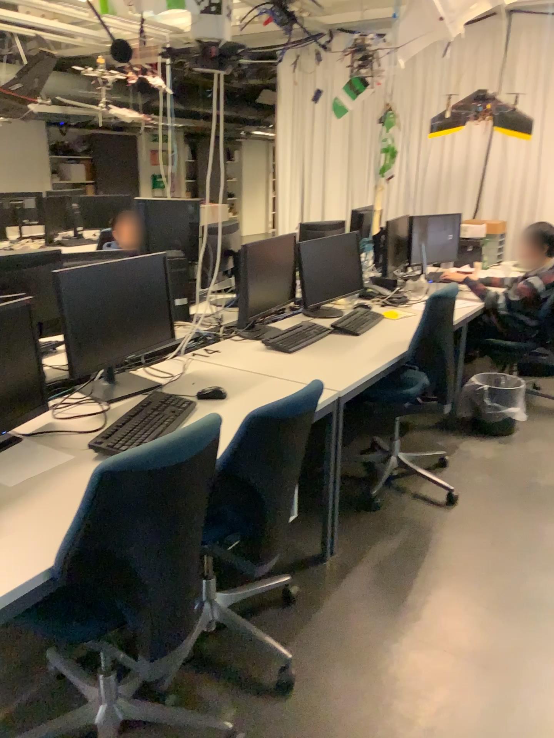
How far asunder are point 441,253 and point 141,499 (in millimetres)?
3910

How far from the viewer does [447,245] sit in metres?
4.69

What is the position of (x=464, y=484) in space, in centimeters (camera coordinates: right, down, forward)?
(96, 63, 313)

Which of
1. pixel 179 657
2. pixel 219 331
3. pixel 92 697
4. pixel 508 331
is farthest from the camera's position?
pixel 508 331

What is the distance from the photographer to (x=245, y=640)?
2037mm

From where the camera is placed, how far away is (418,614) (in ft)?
7.20

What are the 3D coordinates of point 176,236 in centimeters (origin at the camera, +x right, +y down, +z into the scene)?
(-53, -66, 323)

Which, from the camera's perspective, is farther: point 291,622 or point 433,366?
point 433,366

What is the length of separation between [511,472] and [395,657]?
157 centimetres

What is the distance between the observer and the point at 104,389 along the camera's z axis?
2203 mm

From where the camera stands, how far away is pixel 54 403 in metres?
2.11

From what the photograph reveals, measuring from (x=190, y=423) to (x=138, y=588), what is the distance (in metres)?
0.38

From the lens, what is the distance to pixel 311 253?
3.36 m

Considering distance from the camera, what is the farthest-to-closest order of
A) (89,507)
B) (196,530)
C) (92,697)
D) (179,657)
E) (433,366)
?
(433,366)
(92,697)
(179,657)
(196,530)
(89,507)

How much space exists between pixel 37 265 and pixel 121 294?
1.31 feet

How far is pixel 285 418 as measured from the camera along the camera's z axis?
1623mm

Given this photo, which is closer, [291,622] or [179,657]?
[179,657]

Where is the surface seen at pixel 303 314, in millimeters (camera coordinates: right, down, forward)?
(151, -260, 3416)

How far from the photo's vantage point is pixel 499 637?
209 centimetres

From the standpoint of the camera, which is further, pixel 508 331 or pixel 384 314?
pixel 508 331

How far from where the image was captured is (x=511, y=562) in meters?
2.49

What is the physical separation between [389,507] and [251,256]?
53.3 inches

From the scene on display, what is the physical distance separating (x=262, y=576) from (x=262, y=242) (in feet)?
5.04
